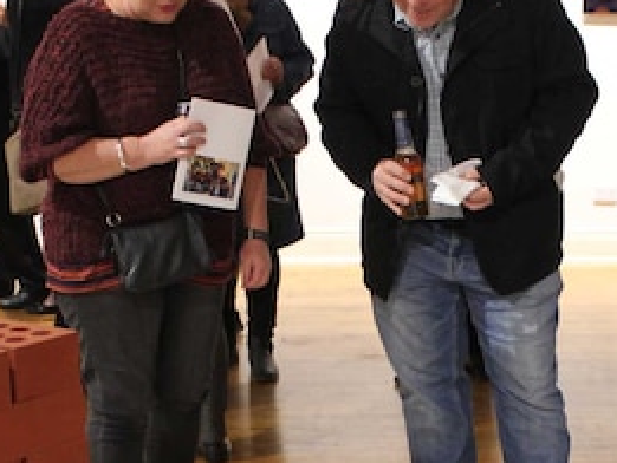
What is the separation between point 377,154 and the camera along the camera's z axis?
3.58m

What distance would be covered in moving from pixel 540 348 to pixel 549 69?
63 cm

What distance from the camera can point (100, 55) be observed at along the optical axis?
3.28 metres

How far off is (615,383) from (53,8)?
239 centimetres

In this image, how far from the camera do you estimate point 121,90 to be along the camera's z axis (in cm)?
331

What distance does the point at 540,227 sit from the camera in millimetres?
3518

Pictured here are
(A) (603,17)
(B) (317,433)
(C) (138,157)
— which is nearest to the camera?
(C) (138,157)

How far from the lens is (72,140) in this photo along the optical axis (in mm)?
3280

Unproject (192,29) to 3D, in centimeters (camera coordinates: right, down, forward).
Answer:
(-24, -42, 338)

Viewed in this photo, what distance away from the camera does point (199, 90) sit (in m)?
3.37

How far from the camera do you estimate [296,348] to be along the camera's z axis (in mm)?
6345

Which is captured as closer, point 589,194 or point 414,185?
point 414,185

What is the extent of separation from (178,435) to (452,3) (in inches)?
46.7

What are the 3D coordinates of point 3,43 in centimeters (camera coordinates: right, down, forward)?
(-120, -74, 643)

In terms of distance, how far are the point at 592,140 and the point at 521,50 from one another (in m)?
4.80

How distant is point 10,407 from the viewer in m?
1.89

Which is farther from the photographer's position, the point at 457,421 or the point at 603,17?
the point at 603,17

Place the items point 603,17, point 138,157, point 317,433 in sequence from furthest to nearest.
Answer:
point 603,17 > point 317,433 > point 138,157

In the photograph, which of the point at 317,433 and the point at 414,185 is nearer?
the point at 414,185

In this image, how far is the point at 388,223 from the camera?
3622mm

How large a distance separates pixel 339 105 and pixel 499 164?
418mm

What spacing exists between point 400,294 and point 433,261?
117 millimetres

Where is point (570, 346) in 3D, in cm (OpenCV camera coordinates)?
(106, 46, 628)
